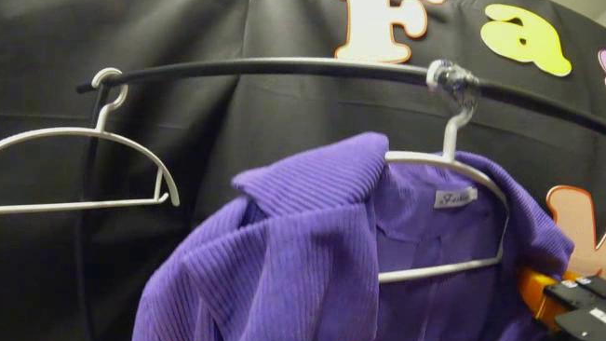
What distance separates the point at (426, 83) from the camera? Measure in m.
0.211
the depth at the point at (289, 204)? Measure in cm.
13.2
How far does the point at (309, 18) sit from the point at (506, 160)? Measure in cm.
62.3
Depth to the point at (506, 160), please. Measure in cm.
46.0
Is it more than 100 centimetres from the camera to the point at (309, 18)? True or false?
False
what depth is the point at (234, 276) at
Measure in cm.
11.7
